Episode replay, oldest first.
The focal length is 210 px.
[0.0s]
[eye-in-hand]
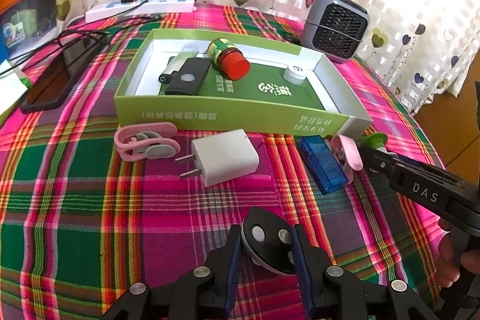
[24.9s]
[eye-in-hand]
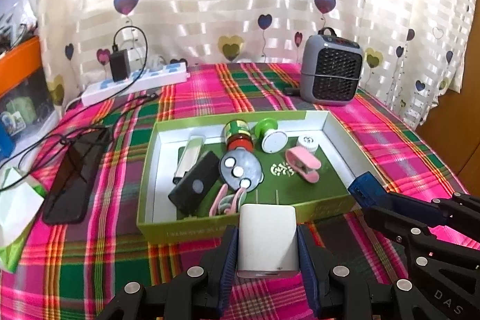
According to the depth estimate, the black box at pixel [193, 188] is 187 mm from the camera.
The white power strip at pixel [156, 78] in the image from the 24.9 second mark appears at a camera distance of 370 mm.
